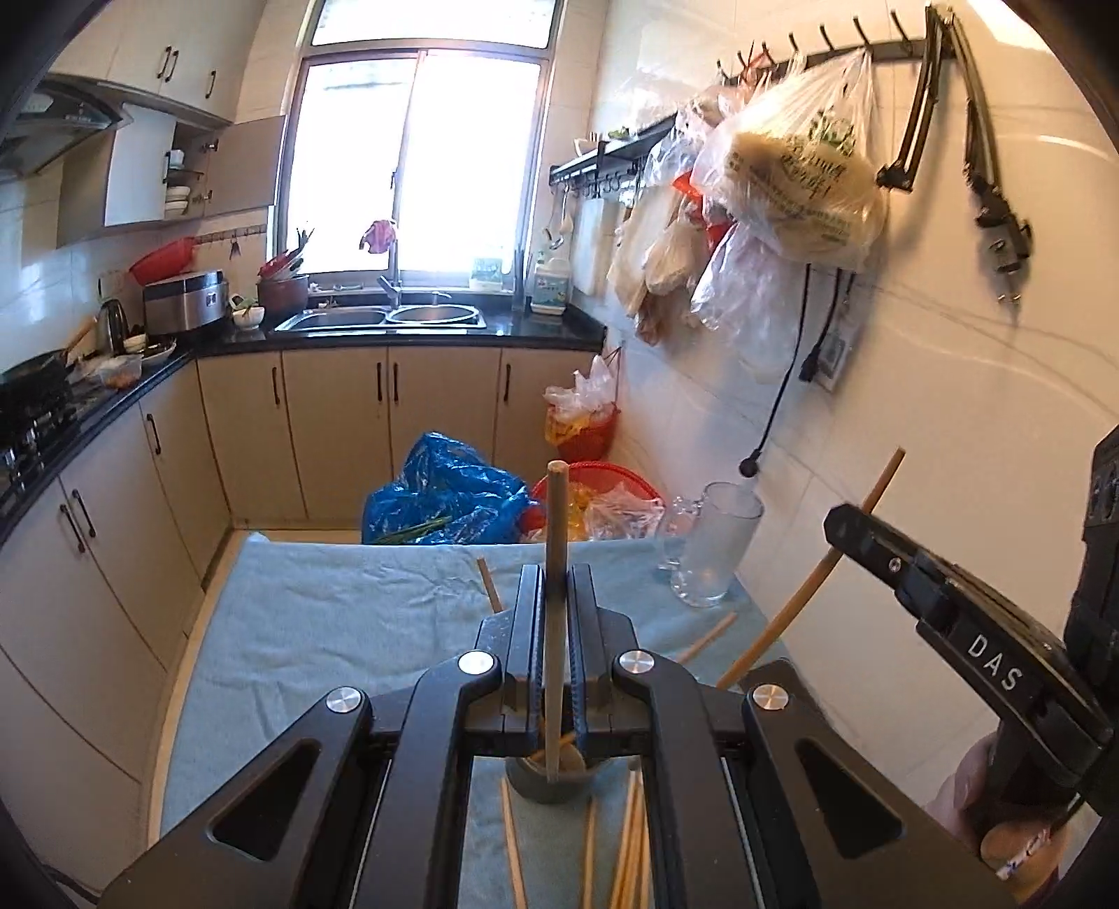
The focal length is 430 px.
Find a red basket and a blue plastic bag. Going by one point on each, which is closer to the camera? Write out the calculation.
Red basket: at (596, 475), depth ≈ 100.8 cm
Blue plastic bag: at (448, 481), depth ≈ 86.8 cm
Comparison: 86.8 < 100.8
Closer to the camera: blue plastic bag
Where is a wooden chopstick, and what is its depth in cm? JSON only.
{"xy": [507, 806], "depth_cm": 27.7}
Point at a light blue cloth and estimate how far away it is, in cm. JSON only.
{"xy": [305, 619], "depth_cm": 40.5}
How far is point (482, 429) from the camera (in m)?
1.450
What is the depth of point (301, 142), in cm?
122.1
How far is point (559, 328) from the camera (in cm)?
148.9
